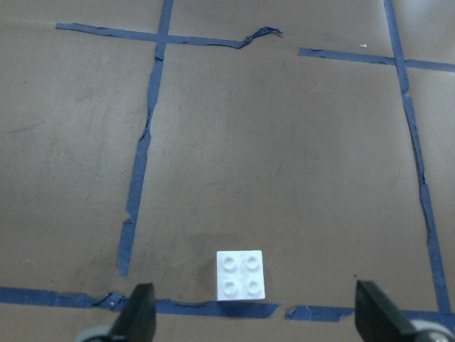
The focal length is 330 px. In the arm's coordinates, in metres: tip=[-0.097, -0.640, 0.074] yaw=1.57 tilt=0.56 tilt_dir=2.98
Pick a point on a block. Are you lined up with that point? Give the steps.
Block: at (239, 267)
Going straight down, the gripper lands at: (238, 300)
Error right in the image ≈ 0.001 m
Error up in the image ≈ 0.020 m
Image right, in the arm's axes = (cos(yaw), sin(yaw)) = (cos(1.57), sin(1.57)) = (0.001, 1.000)
Image up, in the arm's axes = (-sin(yaw), cos(yaw)) = (-1.000, 0.001)
Move = error right × image right + error up × image up = 0.001 × (0.001, 1.000) + 0.020 × (-1.000, 0.001) = (-0.020, 0.001) m
Goal = tip + move = (-0.097, -0.640) + (-0.020, 0.001) = (-0.117, -0.639) m
Length of the move = √((-0.020)² + 0.001²) = 0.02002 m
Lined up (within 0.02 m)? 0.02002 ≥ 0.02, so no
